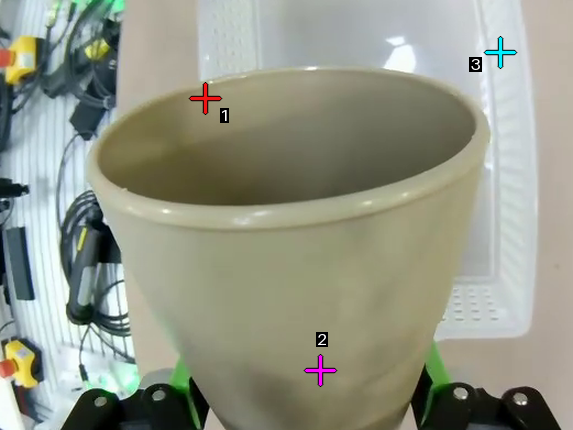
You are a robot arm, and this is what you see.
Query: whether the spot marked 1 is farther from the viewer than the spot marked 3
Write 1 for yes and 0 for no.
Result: 0
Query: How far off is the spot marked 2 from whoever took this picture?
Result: Roughly 7.2 cm.
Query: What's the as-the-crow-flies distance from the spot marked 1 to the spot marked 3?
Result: Roughly 26.6 cm.
